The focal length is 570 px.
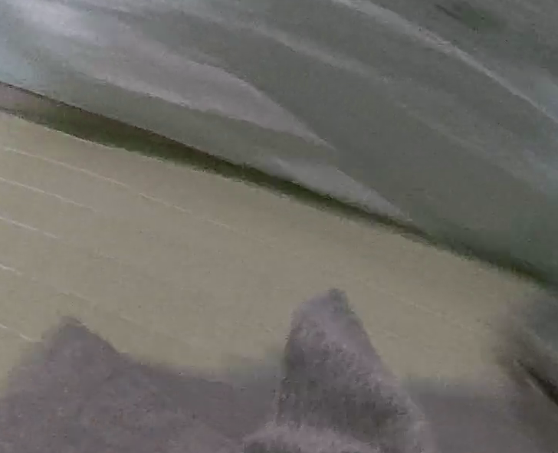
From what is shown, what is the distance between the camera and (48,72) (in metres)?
0.521

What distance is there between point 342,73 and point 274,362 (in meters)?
0.236

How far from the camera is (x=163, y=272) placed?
41.2cm

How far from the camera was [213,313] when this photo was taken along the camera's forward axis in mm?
385

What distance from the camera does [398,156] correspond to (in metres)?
0.474

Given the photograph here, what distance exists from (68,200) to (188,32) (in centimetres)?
17.0

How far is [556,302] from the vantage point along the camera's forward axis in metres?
0.443

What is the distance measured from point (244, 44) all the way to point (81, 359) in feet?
0.900

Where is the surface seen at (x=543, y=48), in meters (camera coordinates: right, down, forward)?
(0.192, -0.143, 0.384)

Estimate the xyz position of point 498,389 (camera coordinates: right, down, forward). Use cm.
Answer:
(14.4, 10.7, 34.3)

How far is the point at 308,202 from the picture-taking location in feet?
1.729

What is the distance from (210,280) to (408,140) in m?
0.198

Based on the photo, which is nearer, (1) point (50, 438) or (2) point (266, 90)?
(1) point (50, 438)

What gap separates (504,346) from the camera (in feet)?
1.279

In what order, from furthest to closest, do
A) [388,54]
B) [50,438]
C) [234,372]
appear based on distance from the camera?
[388,54] > [234,372] > [50,438]

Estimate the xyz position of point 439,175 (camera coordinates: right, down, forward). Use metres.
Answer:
(0.135, -0.046, 0.470)

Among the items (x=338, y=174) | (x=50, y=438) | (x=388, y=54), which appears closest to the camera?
(x=50, y=438)

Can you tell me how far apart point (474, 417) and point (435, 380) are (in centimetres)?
4.2

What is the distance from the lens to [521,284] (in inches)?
19.26

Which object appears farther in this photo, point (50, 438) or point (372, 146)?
point (372, 146)

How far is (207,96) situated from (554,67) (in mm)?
290

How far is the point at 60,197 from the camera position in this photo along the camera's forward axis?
0.464 m

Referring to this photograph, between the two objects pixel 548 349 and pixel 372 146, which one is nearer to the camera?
pixel 548 349
